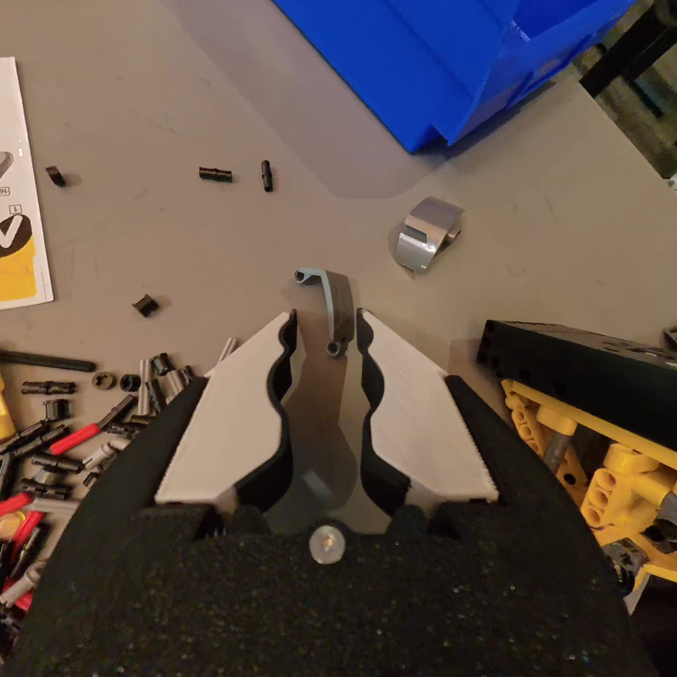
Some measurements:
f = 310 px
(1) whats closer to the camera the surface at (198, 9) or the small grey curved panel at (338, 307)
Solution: small grey curved panel at (338, 307)
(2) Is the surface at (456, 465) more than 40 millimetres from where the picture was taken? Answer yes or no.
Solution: yes
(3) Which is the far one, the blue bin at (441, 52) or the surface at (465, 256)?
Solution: surface at (465, 256)
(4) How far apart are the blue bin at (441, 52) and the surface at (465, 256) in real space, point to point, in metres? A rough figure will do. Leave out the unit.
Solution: 0.10
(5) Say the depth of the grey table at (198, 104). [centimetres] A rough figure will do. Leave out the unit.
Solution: 18
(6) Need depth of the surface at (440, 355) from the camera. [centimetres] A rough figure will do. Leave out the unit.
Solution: 18
